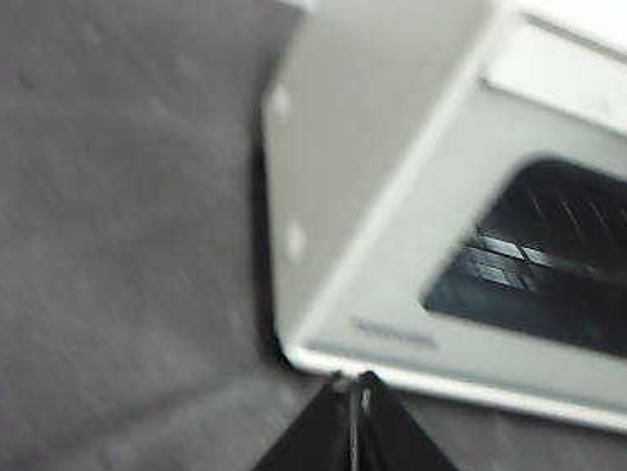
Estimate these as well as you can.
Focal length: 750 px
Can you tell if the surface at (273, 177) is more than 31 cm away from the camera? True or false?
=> True
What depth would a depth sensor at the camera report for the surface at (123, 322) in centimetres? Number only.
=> 33.2
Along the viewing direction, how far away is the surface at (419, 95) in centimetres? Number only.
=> 25.1
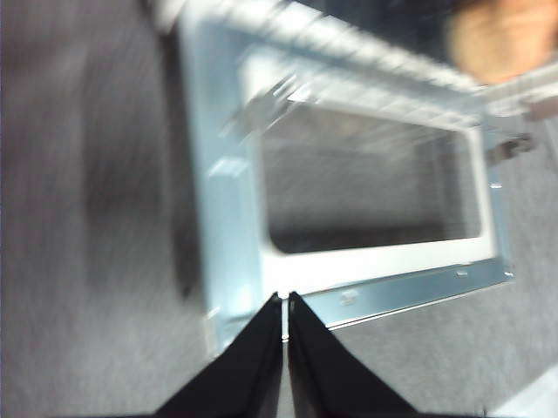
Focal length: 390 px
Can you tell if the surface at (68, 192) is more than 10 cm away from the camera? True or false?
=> True
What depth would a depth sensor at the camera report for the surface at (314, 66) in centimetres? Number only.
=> 23.7
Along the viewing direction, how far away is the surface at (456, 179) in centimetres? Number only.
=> 38.7
